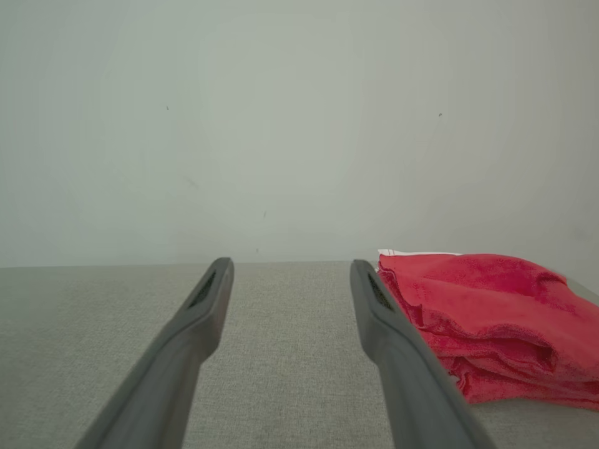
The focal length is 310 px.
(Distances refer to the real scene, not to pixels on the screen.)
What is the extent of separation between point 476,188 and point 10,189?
1.07 metres

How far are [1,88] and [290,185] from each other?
670mm

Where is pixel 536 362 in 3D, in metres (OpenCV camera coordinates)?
(0.157, 0.092, 0.200)

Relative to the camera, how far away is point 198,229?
0.72 m

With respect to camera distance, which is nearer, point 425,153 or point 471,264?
point 471,264

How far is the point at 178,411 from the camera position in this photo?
0.207 feet

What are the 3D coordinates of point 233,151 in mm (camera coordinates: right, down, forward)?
(-138, -153, 647)

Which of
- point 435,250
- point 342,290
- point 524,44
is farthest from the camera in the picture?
point 435,250

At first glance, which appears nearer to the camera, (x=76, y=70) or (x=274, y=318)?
(x=274, y=318)

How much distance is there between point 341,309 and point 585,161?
0.61 meters

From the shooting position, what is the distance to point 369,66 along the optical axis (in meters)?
0.57

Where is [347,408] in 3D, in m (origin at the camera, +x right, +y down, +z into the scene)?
(0.035, 0.134, 0.222)

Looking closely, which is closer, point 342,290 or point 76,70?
point 342,290

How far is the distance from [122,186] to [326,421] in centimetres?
67.6

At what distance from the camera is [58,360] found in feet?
0.91

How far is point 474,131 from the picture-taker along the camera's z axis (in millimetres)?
591

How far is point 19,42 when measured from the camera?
1.971 ft

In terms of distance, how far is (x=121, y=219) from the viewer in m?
0.72

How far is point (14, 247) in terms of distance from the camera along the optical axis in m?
0.79

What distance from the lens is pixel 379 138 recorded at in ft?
2.01

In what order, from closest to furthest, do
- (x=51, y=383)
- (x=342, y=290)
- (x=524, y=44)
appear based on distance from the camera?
1. (x=51, y=383)
2. (x=342, y=290)
3. (x=524, y=44)

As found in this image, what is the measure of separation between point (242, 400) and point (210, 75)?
1.889 feet

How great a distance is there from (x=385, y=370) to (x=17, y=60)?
0.90 meters
